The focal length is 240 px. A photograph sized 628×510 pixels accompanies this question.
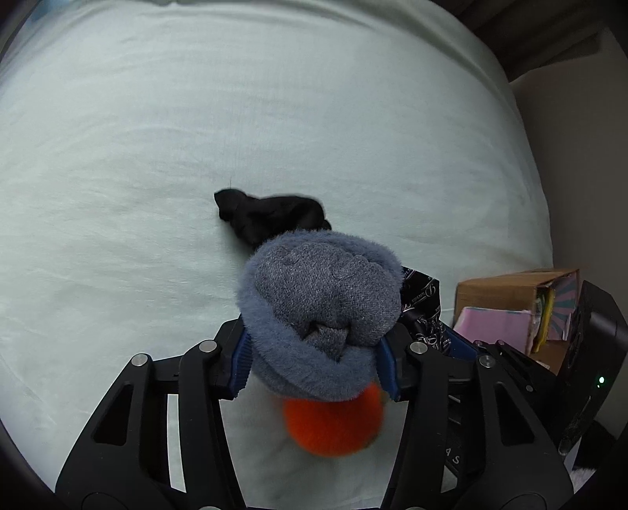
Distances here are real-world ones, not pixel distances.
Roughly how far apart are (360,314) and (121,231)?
6.66 inches

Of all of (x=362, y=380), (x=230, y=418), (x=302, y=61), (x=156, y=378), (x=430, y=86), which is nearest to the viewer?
(x=156, y=378)

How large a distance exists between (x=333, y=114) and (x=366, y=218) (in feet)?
0.325

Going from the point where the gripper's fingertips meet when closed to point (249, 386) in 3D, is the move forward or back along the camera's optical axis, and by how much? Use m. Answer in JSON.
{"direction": "forward", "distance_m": 0.028}

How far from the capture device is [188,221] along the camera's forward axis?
15.5 cm

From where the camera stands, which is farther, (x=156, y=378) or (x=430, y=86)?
(x=430, y=86)

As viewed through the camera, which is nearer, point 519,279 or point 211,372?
point 211,372

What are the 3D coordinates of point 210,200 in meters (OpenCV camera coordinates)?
(-0.073, -0.031, 0.161)

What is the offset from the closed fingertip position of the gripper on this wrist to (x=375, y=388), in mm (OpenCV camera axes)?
(41, 61, 5)

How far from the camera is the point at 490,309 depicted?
0.583 feet

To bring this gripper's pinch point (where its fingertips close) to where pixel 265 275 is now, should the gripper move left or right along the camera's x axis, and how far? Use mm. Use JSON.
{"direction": "left", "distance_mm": 18}

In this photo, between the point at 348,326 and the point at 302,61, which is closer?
the point at 348,326

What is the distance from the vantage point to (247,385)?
0.159m

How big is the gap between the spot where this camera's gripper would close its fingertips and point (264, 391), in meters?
0.095

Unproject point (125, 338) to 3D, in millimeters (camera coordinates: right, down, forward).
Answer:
(-140, 71, 130)

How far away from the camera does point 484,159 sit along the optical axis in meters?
0.269

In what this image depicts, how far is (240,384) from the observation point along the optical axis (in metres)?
0.072

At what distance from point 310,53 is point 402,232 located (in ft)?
0.679

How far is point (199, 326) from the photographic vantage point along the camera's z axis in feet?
0.497

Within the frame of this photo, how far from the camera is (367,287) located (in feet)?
0.303

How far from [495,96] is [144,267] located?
1.989 feet

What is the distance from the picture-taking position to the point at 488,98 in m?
0.305

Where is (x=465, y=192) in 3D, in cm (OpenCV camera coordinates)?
(18.3, -6.1, 24.5)

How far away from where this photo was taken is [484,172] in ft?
0.868

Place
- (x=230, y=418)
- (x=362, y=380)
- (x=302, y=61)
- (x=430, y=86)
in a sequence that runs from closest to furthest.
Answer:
(x=362, y=380)
(x=230, y=418)
(x=302, y=61)
(x=430, y=86)

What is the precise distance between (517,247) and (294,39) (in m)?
0.415

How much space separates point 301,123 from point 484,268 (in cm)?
27.0
